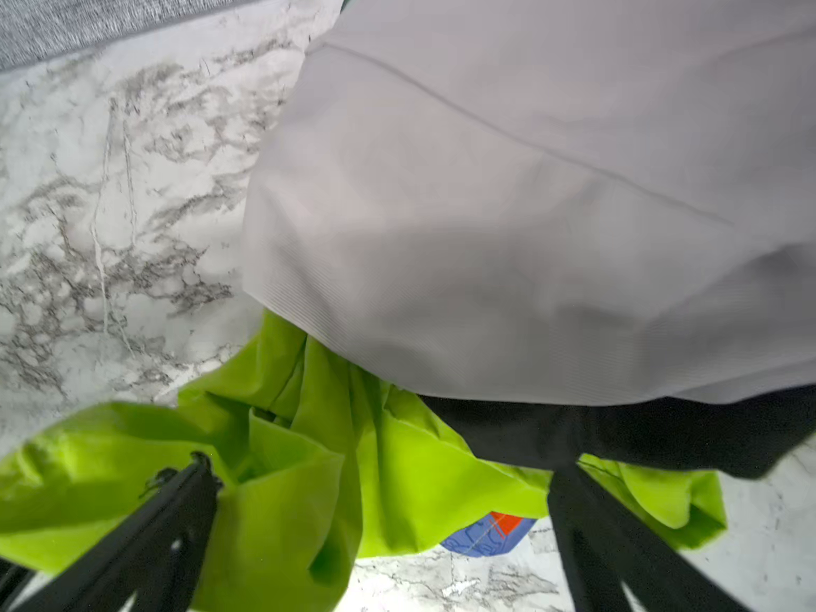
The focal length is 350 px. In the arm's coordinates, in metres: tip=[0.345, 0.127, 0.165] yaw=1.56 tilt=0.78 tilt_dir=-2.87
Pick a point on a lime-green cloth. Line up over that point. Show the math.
Lime-green cloth: pixel (350, 501)
Where the gripper would land: (426, 441)
Error right in the picture ~ -0.024 m
Error up in the picture ~ -0.015 m
Picture right, in the arm's axes = (cos(yaw), sin(yaw)) = (cos(1.56), sin(1.56)) = (0.011, 1.000)
Picture up, in the arm's axes = (-sin(yaw), cos(yaw)) = (-1.000, 0.011)
Move = error right * picture right + error up * picture up = -0.024 * (0.011, 1.000) + (-0.015) * (-1.000, 0.011) = (0.015, -0.024) m
Target = tip + move = (0.345, 0.127) + (0.015, -0.024) = (0.360, 0.103) m
Length of the move = sqrt(0.015**2 + (-0.024)**2) = 0.028 m
Already lined up (within 0.02 m)? 0.028 >= 0.02, so no
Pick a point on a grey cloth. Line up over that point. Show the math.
Grey cloth: pixel (567, 181)
Where the gripper would land: (426, 441)
Error right in the picture ~ 0.061 m
Error up in the picture ~ 0.086 m
Picture right, in the arm's axes = (cos(yaw), sin(yaw)) = (cos(1.56), sin(1.56)) = (0.011, 1.000)
Picture up, in the arm's axes = (-sin(yaw), cos(yaw)) = (-1.000, 0.011)
Move = error right * picture right + error up * picture up = 0.061 * (0.011, 1.000) + 0.086 * (-1.000, 0.011) = (-0.085, 0.062) m
Target = tip + move = (0.345, 0.127) + (-0.085, 0.062) = (0.260, 0.189) m
Length of the move = sqrt((-0.085)**2 + 0.062**2) = 0.105 m
Already lined up (within 0.02 m)? 0.105 >= 0.02, so no
